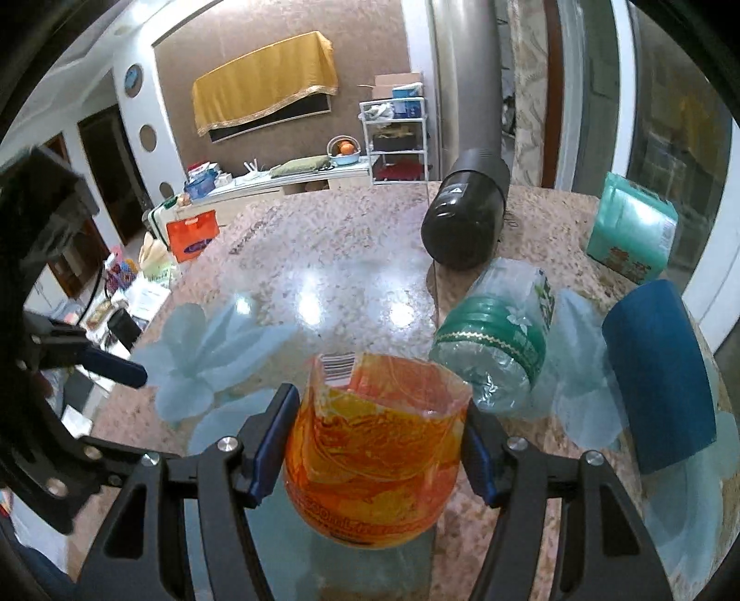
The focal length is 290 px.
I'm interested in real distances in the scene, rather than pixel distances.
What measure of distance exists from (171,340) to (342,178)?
1531 mm

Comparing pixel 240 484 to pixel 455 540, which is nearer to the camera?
pixel 240 484

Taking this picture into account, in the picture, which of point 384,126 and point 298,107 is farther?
point 298,107

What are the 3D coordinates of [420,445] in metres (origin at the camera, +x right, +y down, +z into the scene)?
(0.014, 0.038, 0.075)

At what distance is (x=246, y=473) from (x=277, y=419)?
2.6cm

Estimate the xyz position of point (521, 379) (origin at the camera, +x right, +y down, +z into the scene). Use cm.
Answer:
(7.0, 3.1, 12.0)

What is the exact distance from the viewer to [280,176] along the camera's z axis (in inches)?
63.27

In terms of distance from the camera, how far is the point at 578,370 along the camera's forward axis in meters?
0.164

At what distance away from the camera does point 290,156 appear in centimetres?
176.3

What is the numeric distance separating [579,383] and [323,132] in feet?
6.530

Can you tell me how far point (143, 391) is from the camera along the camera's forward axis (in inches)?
7.70

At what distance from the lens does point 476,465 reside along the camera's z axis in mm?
76

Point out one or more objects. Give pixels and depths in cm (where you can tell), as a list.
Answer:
- black cylinder [467,222]: 20.9 cm
- teal box [632,231]
- dark blue cup [659,375]
- clear green-labelled bottle [497,342]

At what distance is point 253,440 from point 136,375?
15.0 cm

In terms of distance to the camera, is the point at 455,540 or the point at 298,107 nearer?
the point at 455,540

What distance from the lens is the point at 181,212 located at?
186.7 cm

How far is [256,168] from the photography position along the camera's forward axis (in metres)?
1.814

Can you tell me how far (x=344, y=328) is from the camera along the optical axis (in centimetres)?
22.1
